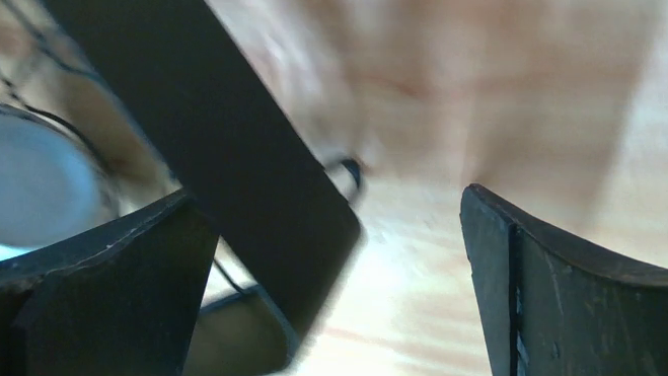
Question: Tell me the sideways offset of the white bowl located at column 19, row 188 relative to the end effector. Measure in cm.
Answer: 11.3 to the left

